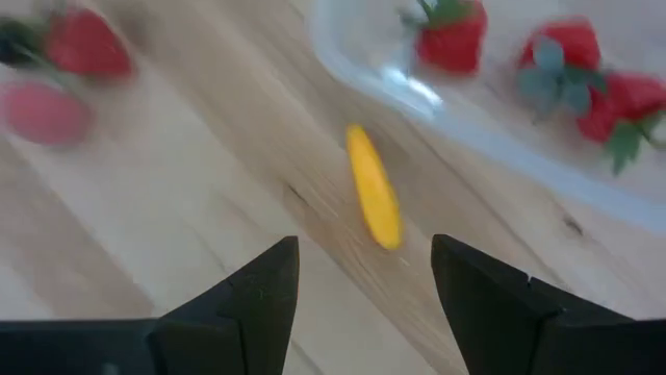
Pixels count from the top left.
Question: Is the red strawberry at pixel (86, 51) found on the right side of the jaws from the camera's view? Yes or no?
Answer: No

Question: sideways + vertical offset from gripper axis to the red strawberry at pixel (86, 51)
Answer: 13.1 cm to the left, 6.1 cm up

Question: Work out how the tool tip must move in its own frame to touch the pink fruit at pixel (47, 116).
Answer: 15.5 cm to the left, 3.1 cm up, 7.4 cm forward

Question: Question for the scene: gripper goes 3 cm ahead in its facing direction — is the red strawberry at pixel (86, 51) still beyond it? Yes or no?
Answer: Yes

